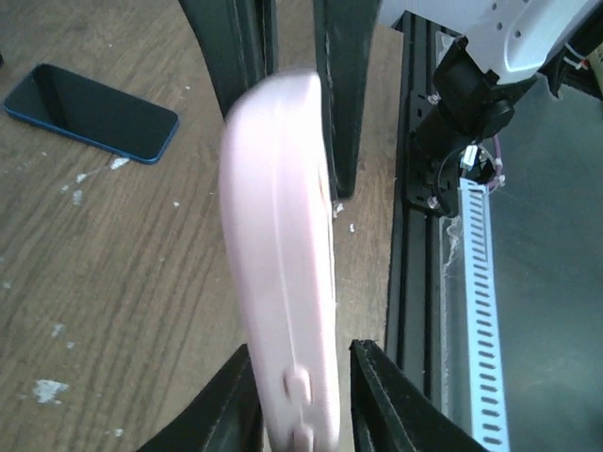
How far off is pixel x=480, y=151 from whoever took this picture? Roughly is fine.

Around 514 mm.

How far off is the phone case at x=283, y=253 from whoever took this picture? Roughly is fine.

Around 42 mm.

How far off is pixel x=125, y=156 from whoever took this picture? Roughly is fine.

Around 358 mm.

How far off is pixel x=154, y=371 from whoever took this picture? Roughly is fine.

Around 284 mm.

